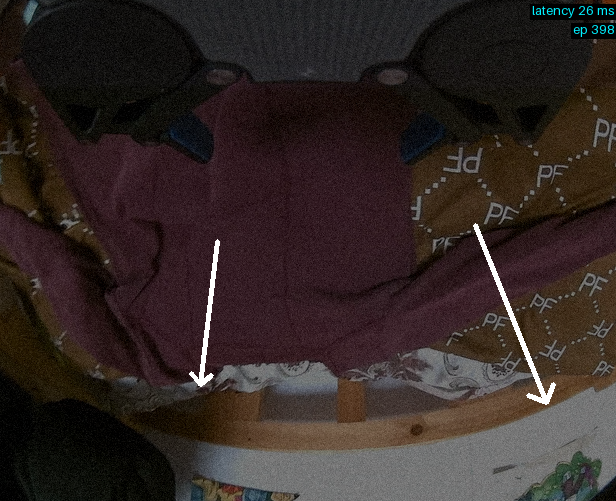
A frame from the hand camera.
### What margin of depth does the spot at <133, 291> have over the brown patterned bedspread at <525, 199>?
118 mm

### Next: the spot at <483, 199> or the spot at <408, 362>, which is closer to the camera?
The spot at <483, 199>

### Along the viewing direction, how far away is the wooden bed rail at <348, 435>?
452 mm

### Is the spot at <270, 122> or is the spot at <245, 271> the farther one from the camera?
The spot at <245, 271>

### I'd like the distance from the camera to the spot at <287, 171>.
266 mm

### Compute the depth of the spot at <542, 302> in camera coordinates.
273 mm

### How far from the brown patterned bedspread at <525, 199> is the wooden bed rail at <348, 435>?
467 mm

